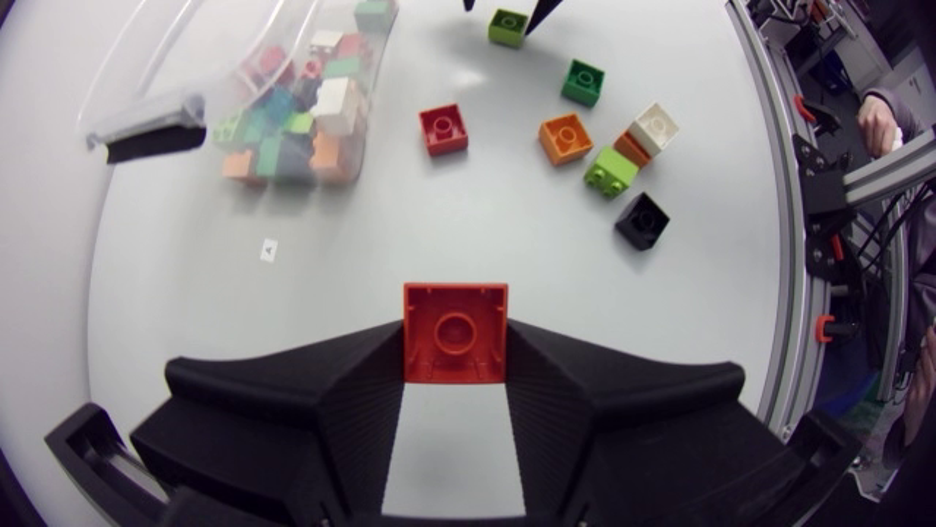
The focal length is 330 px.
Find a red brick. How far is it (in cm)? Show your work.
Pixel: (455, 330)
Edge pixels: (453, 384), (455, 284)
Span in the image = √((455 − 453)² + (384 − 284)²) = 100 px
Real span ≈ 3.2 cm
Distance from the camera = focal length × real span ÷ span in the image = 330 × 3.2 ÷ 100 = 10.6 cm
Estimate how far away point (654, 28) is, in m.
0.28
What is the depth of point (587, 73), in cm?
24.6
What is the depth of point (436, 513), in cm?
20.6
